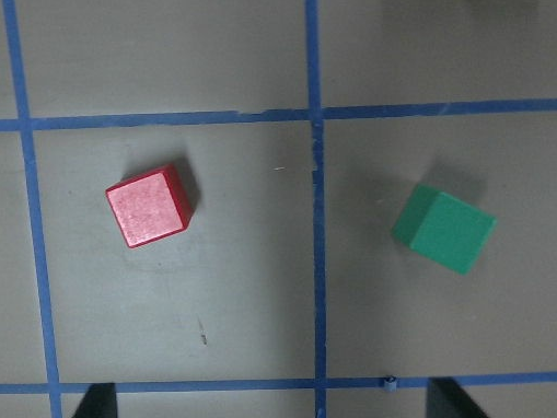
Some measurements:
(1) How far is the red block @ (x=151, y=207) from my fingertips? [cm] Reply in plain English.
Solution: Straight-line range from the fingertips to the red block @ (x=151, y=207): 23.4 centimeters.
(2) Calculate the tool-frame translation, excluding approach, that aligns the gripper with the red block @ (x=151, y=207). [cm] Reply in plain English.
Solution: In gripper coordinates, pointing the fingers straight at the red block @ (x=151, y=207) calls for a shift of 7.1 centimeters to the left and 3.5 centimeters up.
